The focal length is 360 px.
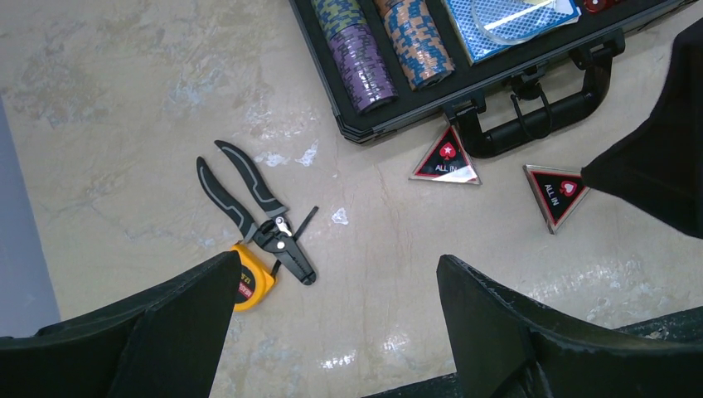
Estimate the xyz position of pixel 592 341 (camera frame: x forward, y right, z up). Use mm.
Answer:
(63, 42, -25)

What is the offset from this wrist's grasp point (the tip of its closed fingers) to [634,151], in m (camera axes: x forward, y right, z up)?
(0.049, 0.163, 0.052)

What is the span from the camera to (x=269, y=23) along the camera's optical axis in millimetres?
377

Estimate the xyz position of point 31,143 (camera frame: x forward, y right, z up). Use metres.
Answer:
(0.407, -0.373, 0.066)

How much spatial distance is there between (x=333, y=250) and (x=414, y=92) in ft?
0.563

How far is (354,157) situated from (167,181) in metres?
0.206

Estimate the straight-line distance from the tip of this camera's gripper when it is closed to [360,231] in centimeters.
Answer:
21.4

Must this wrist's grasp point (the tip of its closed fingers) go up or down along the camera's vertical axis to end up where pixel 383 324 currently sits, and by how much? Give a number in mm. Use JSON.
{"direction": "down", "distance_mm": 100}

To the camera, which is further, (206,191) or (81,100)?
(81,100)

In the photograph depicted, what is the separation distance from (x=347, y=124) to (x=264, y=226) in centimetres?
13.6

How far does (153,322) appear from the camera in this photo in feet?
0.272

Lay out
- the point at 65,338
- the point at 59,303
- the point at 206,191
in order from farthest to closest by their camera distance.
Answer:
the point at 59,303 > the point at 206,191 > the point at 65,338

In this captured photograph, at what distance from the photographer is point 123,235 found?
391mm

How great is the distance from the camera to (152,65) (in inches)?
15.40

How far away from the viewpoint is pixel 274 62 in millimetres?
376

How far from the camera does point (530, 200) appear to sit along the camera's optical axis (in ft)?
1.129

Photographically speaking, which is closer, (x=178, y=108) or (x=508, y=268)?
(x=508, y=268)

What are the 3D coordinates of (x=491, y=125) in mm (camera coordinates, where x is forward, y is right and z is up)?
(348, 132, 73)

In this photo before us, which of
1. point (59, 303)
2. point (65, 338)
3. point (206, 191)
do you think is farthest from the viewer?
point (59, 303)

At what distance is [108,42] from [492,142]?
16.87 inches

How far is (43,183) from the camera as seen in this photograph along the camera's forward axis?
40.4cm

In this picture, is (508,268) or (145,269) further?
(145,269)

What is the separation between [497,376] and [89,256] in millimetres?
454

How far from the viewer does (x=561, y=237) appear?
340mm

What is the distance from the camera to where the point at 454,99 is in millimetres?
302

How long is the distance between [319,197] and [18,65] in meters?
0.387

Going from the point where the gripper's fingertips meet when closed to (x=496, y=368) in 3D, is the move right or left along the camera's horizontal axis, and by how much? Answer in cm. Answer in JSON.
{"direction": "right", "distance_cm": 4.2}
